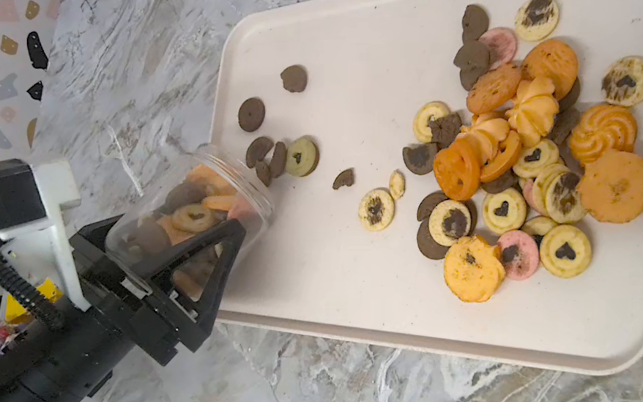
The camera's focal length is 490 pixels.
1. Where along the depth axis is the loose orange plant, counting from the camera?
I can't see the loose orange plant here.
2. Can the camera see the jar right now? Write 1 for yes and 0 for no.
1
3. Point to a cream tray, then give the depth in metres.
x=363, y=278, 0.374 m
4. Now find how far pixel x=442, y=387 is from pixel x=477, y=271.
approx. 0.080 m
